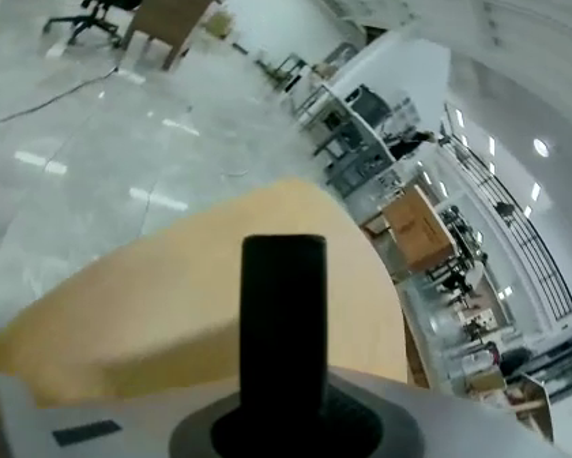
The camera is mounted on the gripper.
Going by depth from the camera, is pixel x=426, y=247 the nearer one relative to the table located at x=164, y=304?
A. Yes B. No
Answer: B.
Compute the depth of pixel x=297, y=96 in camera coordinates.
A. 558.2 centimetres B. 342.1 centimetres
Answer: B.
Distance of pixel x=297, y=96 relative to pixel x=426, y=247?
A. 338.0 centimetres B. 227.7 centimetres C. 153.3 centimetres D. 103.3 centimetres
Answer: A.
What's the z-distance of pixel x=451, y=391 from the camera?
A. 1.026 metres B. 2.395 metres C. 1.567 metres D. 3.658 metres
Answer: A.
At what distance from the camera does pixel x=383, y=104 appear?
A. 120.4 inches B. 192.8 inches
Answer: A.
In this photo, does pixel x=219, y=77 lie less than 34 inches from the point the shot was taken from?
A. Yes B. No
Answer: B.
